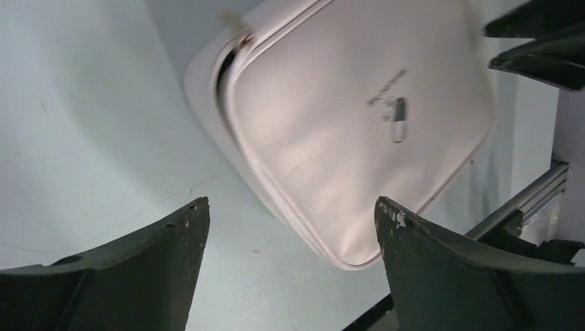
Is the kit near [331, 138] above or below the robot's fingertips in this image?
above

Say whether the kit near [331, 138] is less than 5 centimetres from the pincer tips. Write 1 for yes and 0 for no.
0

